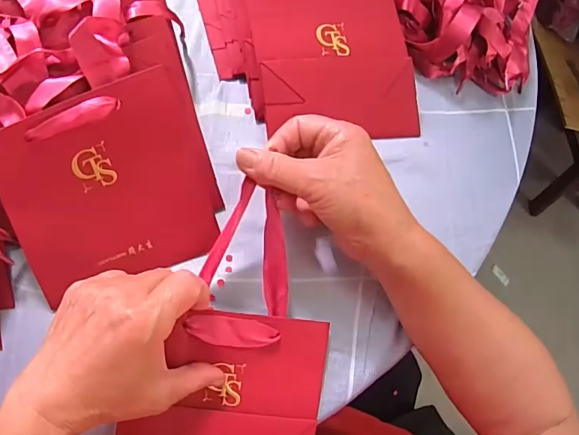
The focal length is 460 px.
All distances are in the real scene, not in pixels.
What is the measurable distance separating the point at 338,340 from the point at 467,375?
9.9 cm

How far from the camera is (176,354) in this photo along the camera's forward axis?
0.952ft

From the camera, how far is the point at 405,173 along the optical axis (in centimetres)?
38.0

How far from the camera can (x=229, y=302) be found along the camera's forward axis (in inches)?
12.85

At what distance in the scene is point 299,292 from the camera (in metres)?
0.34

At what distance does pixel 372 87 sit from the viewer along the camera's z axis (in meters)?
0.38

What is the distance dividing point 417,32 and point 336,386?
323 mm

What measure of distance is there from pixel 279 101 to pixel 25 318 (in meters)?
0.26

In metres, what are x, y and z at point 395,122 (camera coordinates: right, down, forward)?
(0.094, -0.081, 0.389)

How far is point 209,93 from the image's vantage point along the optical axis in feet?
1.25

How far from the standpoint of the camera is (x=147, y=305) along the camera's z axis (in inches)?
9.29

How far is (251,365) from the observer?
0.30m

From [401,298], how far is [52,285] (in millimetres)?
244

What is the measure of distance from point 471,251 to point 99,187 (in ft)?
0.97

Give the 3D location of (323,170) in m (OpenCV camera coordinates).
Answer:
(0.022, -0.029, 0.285)

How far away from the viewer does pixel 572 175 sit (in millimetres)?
1230

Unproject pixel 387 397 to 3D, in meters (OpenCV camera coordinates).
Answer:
(0.123, 0.205, 0.509)

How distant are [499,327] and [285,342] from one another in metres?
0.15
